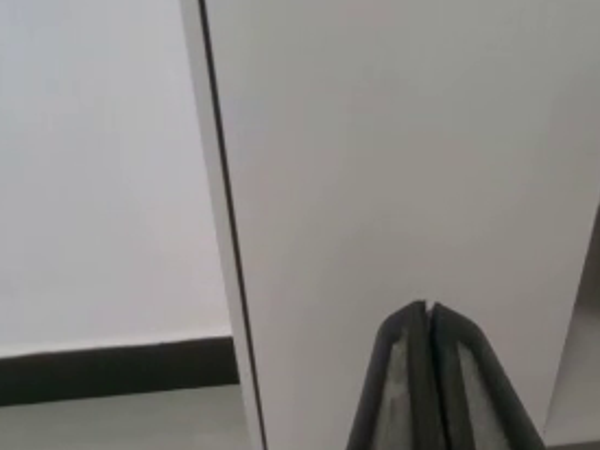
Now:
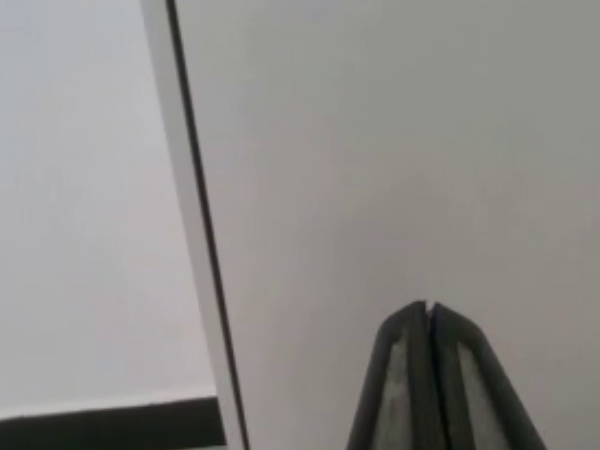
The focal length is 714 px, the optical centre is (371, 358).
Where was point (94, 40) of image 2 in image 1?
[122, 0]
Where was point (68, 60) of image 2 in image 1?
[99, 18]
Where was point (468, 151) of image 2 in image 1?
[438, 66]
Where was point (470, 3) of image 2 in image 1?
out of view
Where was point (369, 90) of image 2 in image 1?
[360, 12]
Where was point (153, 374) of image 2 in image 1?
[166, 313]
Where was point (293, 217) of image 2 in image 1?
[299, 118]
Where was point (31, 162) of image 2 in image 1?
[63, 111]
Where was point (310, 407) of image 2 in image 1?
[311, 293]
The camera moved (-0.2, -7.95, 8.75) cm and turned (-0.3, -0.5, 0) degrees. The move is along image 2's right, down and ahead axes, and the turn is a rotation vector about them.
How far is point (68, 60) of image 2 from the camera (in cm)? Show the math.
In image 1: (99, 18)
Lens distortion: small
Without the rotation = (99, 18) rotated by (0.3, 0.5, 0) degrees = (105, 15)
Disparity in y = 15 - 60 = -45 px
Pixels from centre = 15 - 358 = -343 px
Depth = (focal length * move down - pixels from centre * move ahead) / disparity = (714 * (-7.95) - (-343) * 8.75) / (-45) = (-5676.3 - (-3001.25)) / (-45) = -2675.05 / (-45) = 59.4 cm
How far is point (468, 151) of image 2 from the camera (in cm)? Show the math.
In image 1: (438, 66)
Lens distortion: small
Without the rotation = (438, 66) rotated by (0.3, 0.5, 0) degrees = (444, 61)
Disparity in y = 61 - 151 = -90 px
Pixels from centre = 61 - 358 = -297 px
Depth = (focal length * move down - pixels from centre * move ahead) / disparity = (714 * (-7.95) - (-297) * 8.75) / (-90) = (-5676.3 - (-2598.75)) / (-90) = -3077.55 / (-90) = 34.2 cm
